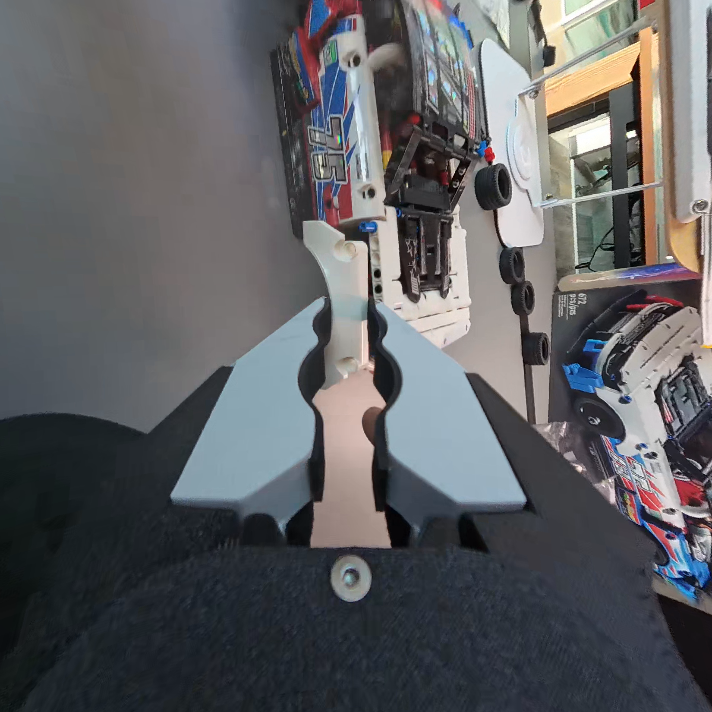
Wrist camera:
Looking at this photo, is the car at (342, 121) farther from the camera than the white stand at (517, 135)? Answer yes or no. No
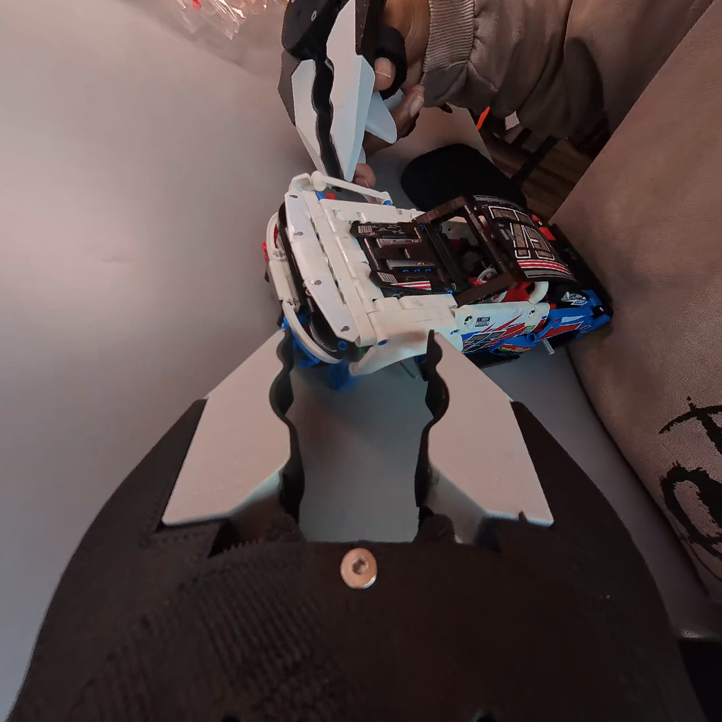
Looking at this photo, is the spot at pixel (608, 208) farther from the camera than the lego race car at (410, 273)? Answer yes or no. Yes
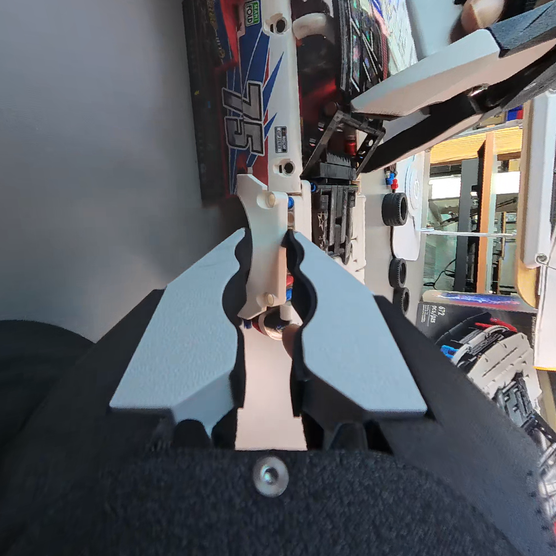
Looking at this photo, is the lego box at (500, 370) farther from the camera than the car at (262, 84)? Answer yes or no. Yes
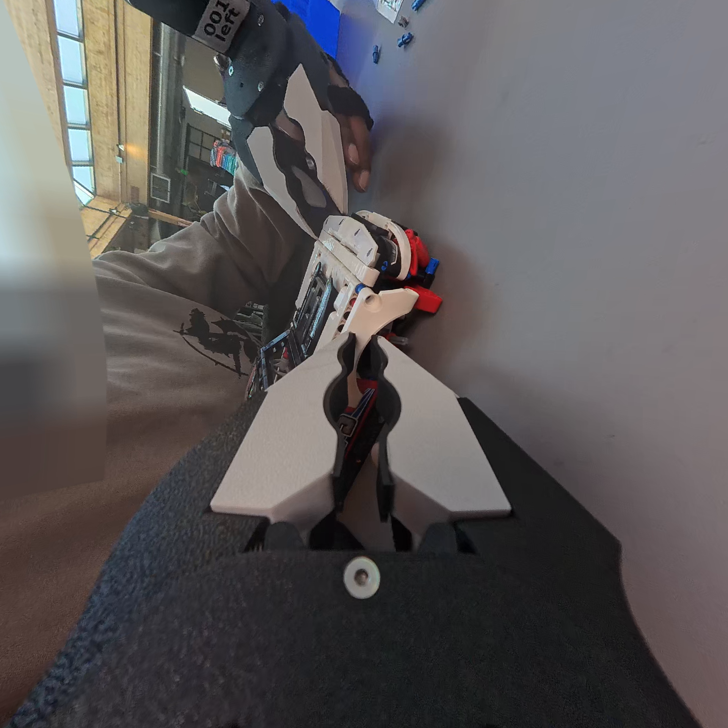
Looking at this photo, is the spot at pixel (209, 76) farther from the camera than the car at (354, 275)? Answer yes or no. Yes
